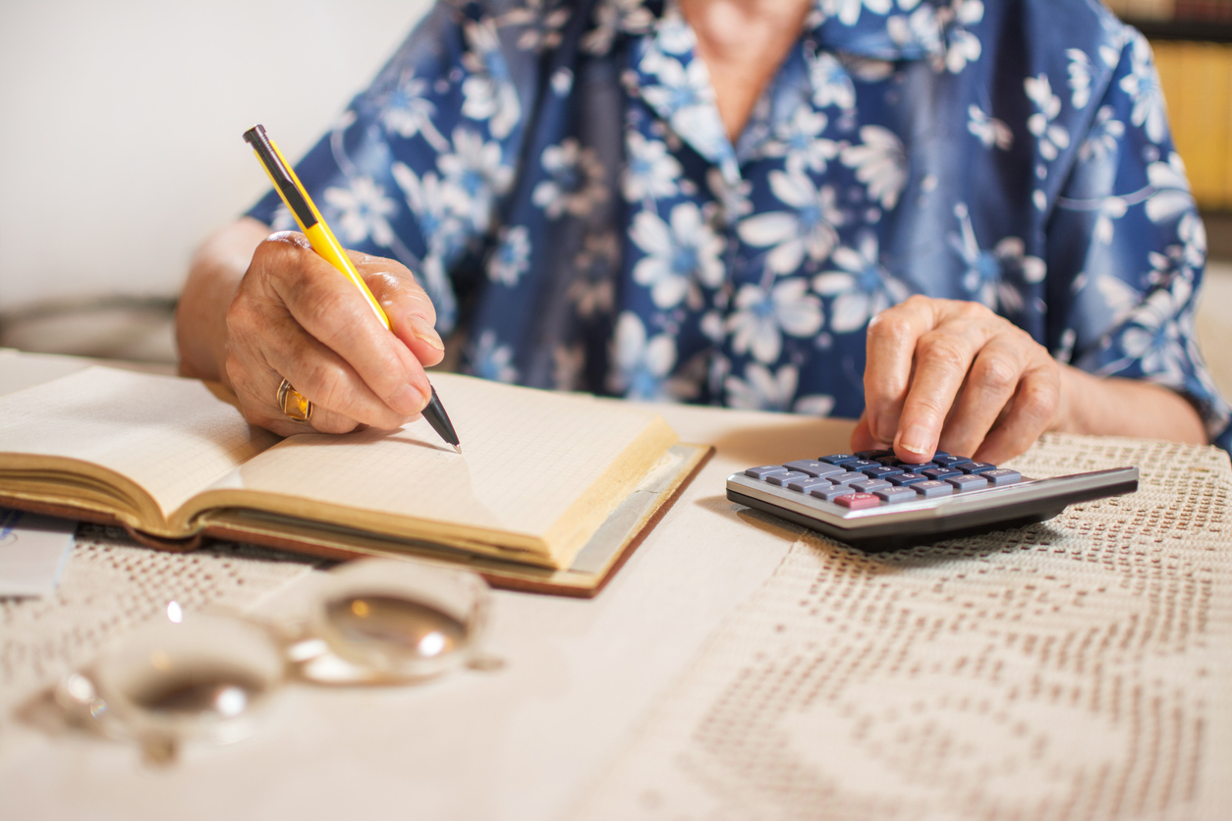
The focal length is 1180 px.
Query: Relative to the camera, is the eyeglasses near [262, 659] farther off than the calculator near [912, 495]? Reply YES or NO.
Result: NO
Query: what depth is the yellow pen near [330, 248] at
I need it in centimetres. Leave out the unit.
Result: 44.8
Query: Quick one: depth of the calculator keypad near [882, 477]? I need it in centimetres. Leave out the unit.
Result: 41.3
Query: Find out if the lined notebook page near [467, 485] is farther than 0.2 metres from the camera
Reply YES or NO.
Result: YES
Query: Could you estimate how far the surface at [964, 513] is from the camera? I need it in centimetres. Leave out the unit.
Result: 38.1
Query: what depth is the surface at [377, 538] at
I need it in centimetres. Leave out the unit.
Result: 38.1
